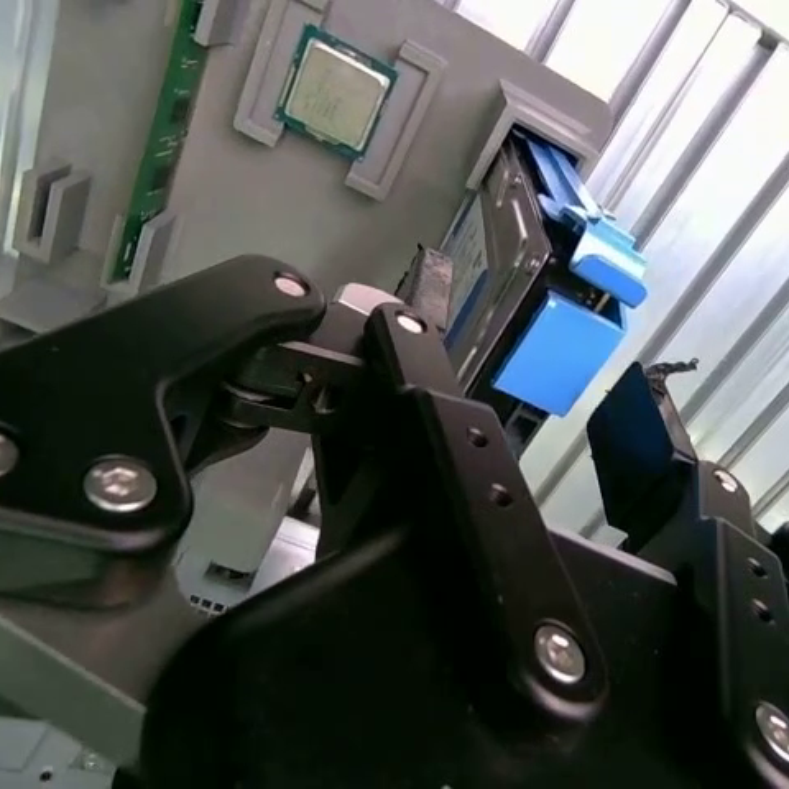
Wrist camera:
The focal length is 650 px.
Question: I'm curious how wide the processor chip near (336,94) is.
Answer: 4 cm

